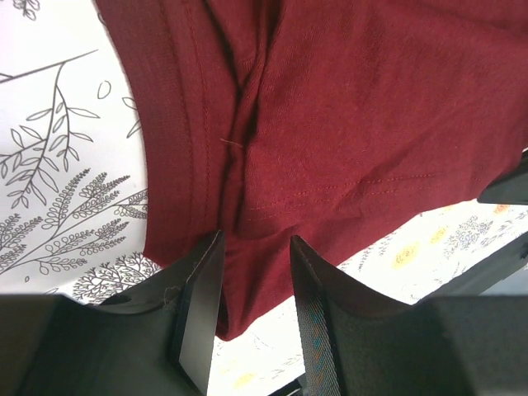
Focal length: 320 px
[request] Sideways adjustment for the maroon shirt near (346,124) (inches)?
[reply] right by 1.6
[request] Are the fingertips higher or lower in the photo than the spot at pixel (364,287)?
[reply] higher
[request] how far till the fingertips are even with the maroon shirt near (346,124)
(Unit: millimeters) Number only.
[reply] 38
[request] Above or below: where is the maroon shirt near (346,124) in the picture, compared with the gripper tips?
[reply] above
